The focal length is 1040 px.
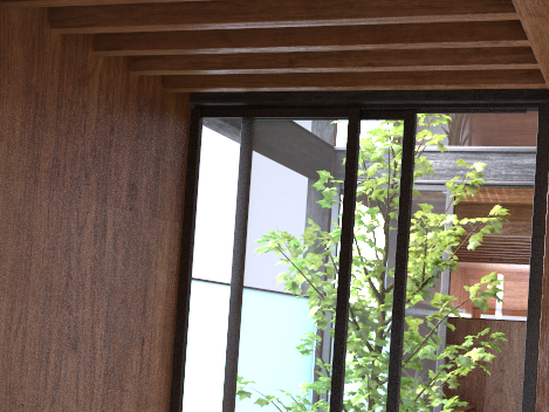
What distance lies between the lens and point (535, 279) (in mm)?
4026

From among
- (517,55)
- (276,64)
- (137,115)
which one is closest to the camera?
(517,55)

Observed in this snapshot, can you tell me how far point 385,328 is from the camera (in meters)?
4.24

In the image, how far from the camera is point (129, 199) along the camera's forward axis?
4.11 meters

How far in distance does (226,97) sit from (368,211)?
2.61 ft

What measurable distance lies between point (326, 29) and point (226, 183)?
1.16 meters

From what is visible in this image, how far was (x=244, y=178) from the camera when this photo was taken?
450 centimetres

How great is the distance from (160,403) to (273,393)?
19.1 inches

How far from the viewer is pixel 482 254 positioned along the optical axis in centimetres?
930

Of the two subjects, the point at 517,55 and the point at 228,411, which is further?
the point at 228,411

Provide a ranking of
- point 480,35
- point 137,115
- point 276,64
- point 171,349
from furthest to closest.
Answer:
point 171,349
point 137,115
point 276,64
point 480,35

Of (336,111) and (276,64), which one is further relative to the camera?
(336,111)

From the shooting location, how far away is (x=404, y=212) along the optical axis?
426 cm

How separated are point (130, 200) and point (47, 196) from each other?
0.58 metres

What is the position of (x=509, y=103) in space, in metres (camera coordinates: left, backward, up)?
(-0.94, -4.16, 0.41)

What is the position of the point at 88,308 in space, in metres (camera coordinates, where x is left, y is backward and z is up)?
(0.68, -3.83, -0.38)

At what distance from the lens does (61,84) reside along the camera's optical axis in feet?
12.0

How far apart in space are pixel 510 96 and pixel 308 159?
878 millimetres

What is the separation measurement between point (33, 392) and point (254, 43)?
1.41 m

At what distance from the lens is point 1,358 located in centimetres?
334

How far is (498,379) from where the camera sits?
30.4 feet

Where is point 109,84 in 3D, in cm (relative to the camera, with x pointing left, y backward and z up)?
(61, -395, 45)

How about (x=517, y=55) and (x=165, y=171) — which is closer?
(x=517, y=55)
